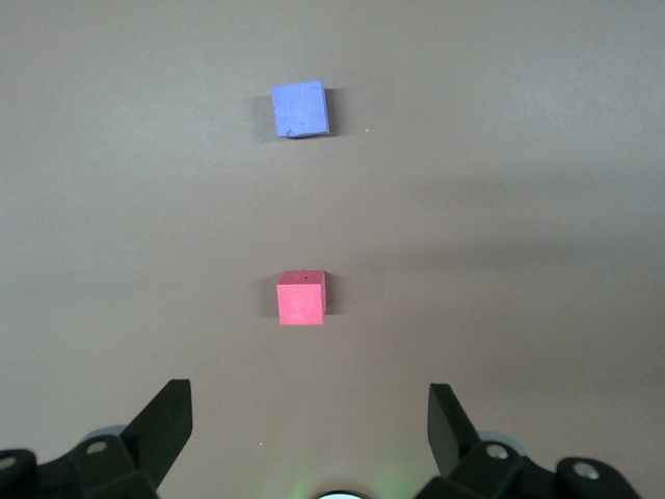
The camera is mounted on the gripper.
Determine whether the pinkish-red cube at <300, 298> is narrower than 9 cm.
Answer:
yes
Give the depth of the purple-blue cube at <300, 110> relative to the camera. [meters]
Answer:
approx. 0.481 m
